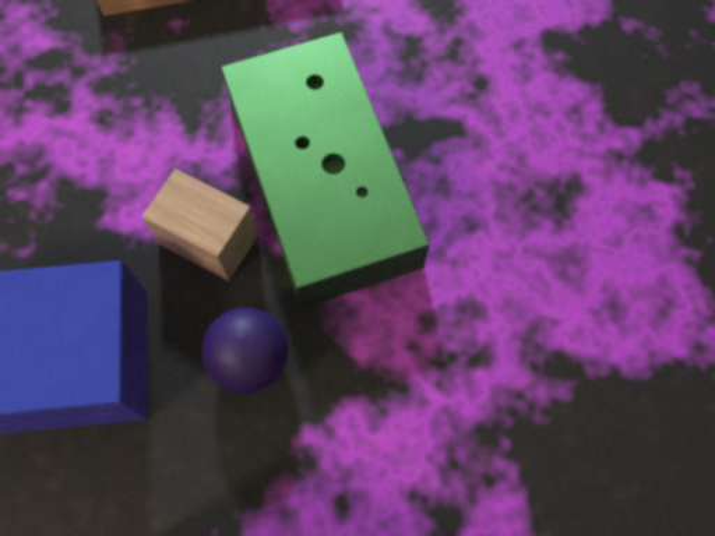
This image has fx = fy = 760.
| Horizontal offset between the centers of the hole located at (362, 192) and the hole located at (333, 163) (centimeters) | 2 |
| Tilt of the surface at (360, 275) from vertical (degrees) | 0 |
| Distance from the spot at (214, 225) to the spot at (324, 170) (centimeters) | 6 |
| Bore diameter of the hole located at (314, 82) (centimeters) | 1 |
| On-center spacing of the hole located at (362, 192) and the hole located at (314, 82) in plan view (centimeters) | 7 |
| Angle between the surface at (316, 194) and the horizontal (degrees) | 0 |
